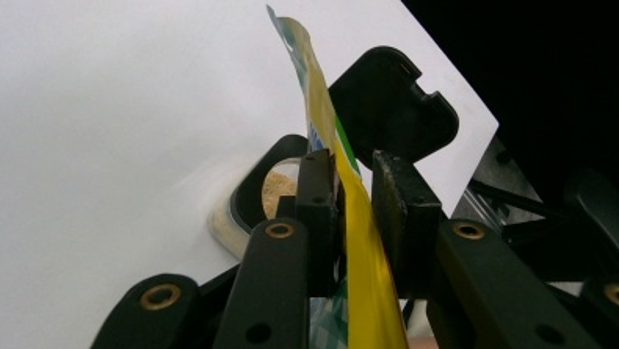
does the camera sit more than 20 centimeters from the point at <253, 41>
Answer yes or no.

yes

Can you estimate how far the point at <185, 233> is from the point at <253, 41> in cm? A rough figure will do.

20 centimeters

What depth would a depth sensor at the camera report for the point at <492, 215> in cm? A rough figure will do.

141 centimeters

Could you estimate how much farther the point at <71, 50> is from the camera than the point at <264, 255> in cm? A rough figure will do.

19 centimeters

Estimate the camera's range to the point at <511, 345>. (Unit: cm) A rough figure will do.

5 centimeters

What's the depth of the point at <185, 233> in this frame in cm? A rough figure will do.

26 centimeters

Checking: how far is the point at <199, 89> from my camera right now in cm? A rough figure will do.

29 centimeters

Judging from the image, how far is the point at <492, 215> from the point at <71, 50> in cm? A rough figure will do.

152 centimeters

